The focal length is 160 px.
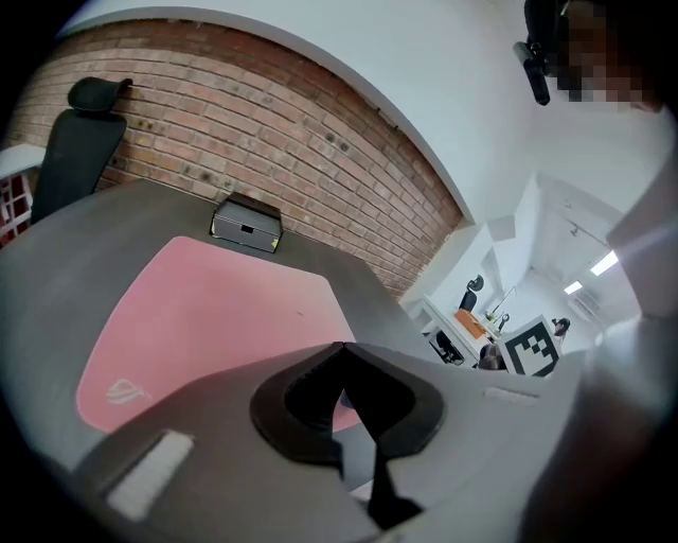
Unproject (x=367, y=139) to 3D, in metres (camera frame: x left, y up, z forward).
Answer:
(-0.112, 0.572, 0.591)

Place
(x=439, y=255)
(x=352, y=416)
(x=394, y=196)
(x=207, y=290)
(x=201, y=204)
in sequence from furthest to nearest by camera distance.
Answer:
(x=439, y=255) → (x=394, y=196) → (x=201, y=204) → (x=207, y=290) → (x=352, y=416)

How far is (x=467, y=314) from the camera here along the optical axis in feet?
3.421

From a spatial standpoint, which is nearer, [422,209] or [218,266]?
[218,266]

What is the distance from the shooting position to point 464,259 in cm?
105.7

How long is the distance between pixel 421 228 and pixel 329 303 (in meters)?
0.884

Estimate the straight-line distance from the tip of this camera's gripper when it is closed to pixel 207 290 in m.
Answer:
0.286

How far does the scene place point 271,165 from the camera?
54.0 cm

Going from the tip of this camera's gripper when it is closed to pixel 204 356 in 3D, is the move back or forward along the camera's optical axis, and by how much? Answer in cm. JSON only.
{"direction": "forward", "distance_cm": 4.9}

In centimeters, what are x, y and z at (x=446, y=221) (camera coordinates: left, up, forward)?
(-78.1, 35.2, 104.1)

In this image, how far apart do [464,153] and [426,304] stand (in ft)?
3.230

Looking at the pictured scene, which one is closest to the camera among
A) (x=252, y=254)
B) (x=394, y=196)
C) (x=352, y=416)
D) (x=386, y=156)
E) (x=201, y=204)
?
(x=352, y=416)

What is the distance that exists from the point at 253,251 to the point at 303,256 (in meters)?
0.190

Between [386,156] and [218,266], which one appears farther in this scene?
[386,156]

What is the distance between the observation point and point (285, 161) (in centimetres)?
54.8

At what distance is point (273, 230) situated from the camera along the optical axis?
0.463 metres

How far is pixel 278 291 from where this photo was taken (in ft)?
1.155

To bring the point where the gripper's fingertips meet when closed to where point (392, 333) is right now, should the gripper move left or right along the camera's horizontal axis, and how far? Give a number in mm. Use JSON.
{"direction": "right", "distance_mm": 149}

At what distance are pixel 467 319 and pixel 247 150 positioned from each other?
5.534 feet

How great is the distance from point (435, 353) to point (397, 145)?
92.6 centimetres

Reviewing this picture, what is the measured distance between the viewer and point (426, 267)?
49.54 inches

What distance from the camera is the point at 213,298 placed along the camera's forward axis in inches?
9.32

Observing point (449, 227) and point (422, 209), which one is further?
point (449, 227)

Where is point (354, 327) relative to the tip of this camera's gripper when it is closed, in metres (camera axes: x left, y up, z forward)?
(-0.025, -0.099, 0.287)

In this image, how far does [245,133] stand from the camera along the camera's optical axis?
0.434 metres

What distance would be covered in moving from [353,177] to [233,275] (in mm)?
637

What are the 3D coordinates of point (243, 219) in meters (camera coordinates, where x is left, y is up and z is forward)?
(0.294, 0.147, 0.421)
